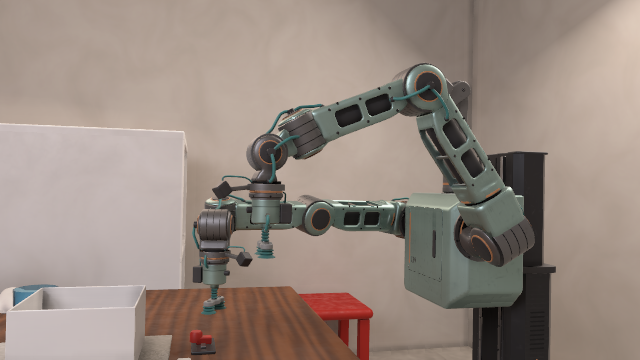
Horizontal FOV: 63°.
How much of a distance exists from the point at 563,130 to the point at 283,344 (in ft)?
7.19

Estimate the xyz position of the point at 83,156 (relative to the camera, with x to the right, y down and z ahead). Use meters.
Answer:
(-0.921, -0.091, 2.018)

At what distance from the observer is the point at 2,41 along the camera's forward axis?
298.7 centimetres

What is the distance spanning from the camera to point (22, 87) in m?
3.01

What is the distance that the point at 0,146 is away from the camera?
6.398 ft

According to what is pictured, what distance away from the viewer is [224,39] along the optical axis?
328.4 cm

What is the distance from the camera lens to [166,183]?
2.09 m

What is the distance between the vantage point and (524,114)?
121.97 inches

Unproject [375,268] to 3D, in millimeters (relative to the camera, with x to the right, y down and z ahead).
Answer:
(376, 599, 3510)

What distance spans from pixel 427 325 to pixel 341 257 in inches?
31.15

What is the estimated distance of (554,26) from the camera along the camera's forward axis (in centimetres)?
285.5

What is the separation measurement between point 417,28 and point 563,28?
105.5 cm

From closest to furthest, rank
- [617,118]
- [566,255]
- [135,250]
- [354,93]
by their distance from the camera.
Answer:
[135,250] < [617,118] < [566,255] < [354,93]

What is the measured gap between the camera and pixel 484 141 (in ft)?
11.55

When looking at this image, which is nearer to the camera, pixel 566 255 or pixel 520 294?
pixel 520 294

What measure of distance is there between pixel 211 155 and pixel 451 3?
78.19 inches

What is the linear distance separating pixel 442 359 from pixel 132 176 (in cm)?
233.9

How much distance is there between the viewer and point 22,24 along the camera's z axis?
3.01 metres

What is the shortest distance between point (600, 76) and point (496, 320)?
1723mm

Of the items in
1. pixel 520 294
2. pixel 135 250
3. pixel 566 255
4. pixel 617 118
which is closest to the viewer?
pixel 520 294

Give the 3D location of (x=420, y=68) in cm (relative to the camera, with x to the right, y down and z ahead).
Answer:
(19.4, -21.6, 100.3)

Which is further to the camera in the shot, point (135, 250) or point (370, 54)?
point (370, 54)
